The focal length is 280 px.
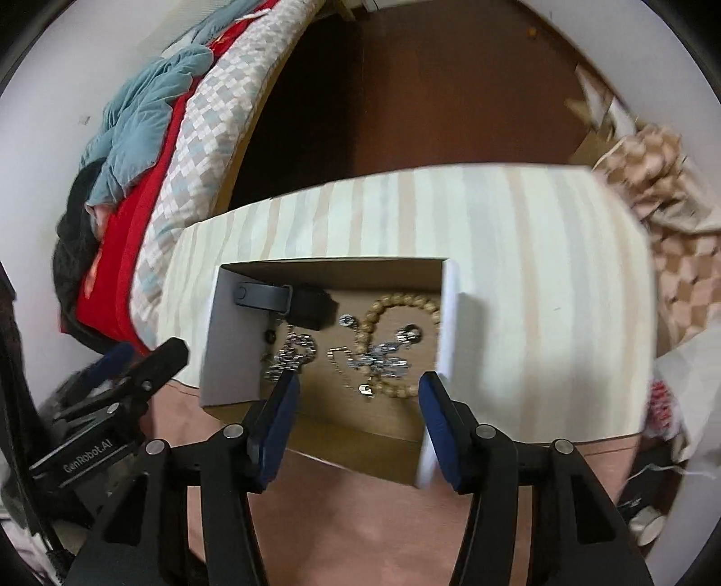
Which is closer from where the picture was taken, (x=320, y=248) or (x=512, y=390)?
(x=512, y=390)

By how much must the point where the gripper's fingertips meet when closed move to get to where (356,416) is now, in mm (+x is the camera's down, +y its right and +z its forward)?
(51, -3, 79)

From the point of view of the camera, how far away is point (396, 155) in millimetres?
756

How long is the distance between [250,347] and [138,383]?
0.135 meters

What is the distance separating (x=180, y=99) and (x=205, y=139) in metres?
0.246

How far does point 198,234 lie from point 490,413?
410 millimetres

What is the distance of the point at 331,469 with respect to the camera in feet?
0.686

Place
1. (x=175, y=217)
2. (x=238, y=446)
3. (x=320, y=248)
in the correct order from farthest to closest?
(x=175, y=217) → (x=320, y=248) → (x=238, y=446)

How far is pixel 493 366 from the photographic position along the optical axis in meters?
0.176

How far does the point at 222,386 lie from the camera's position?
0.208m

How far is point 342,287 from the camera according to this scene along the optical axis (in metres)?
0.220

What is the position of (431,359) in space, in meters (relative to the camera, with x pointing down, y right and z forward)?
(0.038, 0.052, 0.193)

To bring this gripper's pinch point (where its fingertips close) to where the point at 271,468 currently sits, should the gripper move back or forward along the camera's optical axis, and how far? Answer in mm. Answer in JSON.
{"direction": "back", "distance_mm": 62}

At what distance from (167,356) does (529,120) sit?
1004 mm

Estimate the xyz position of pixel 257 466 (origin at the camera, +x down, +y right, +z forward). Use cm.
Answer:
(4.2, -2.7, 6.1)

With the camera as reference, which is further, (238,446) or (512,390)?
(512,390)

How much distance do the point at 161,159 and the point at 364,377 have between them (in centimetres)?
58.6

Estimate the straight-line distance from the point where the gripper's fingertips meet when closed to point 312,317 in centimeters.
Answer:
9.7

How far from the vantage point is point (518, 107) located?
61.7 centimetres

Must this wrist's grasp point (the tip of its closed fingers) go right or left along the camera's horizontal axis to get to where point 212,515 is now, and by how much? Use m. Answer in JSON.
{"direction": "left", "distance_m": 0.031}

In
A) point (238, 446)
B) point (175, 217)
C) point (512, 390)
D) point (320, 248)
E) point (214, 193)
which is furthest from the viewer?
point (214, 193)

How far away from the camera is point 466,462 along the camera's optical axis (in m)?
0.061

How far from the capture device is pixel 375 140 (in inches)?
31.38

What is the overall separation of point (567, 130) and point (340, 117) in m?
0.810

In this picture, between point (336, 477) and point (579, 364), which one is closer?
point (579, 364)

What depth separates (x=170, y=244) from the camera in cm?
38.0

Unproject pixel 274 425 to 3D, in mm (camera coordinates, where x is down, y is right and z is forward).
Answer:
(37, -26, 78)
